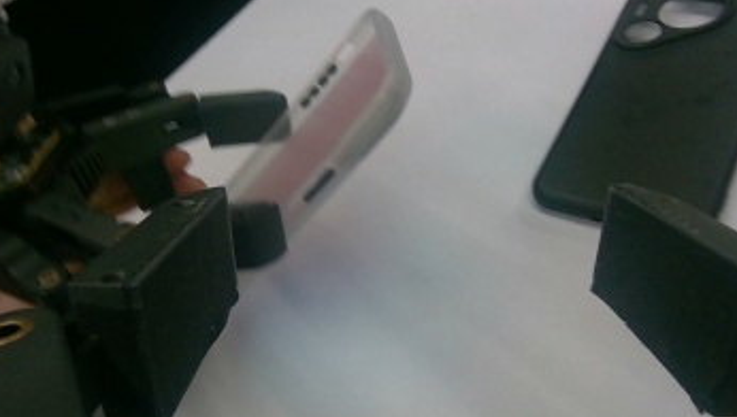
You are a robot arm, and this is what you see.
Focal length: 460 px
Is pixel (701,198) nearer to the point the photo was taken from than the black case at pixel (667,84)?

yes

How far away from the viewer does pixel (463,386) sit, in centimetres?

19.5

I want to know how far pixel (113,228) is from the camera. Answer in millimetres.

151

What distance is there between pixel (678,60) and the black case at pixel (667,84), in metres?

0.016

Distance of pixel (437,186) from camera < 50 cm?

yes

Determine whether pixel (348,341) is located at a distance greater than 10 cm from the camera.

yes

